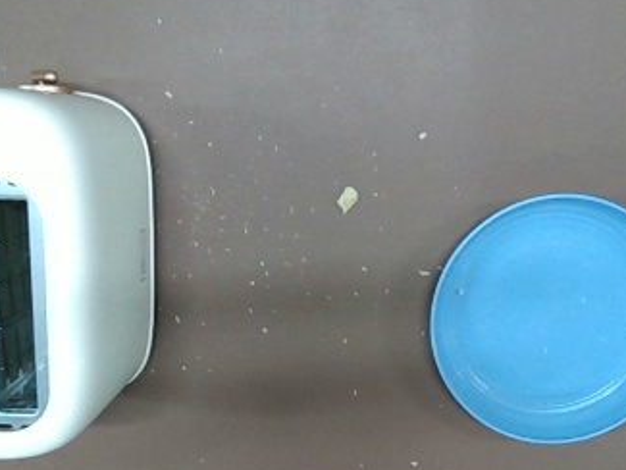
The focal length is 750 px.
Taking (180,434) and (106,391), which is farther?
(180,434)

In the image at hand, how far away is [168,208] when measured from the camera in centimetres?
58.4

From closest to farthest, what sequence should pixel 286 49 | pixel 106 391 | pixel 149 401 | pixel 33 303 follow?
pixel 33 303 < pixel 106 391 < pixel 286 49 < pixel 149 401

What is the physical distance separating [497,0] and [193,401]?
0.392 metres

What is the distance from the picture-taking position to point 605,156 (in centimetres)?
56.8

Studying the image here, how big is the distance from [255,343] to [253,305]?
0.032 metres

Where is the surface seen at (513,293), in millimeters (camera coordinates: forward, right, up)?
(580, 157, -46)

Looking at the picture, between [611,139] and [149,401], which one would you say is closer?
[611,139]

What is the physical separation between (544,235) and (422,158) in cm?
11.1

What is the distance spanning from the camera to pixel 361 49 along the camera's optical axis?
563 mm

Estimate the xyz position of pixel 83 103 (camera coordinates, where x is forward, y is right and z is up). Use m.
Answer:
(0.486, -0.147, 0.084)

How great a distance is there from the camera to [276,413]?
605 millimetres

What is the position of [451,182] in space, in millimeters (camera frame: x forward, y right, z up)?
(575, 107, 41)

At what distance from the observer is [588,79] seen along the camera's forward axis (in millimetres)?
561

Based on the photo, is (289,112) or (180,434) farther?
(180,434)

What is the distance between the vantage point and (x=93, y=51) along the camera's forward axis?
0.570 metres

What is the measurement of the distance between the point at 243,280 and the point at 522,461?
0.274m

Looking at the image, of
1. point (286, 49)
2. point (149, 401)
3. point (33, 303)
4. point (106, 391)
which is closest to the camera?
point (33, 303)

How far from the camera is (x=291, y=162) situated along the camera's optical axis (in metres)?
0.577

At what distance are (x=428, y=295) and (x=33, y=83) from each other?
1.112ft

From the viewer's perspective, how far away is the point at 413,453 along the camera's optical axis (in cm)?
60.7

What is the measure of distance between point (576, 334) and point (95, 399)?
36.6cm

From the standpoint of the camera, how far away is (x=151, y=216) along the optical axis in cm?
56.0
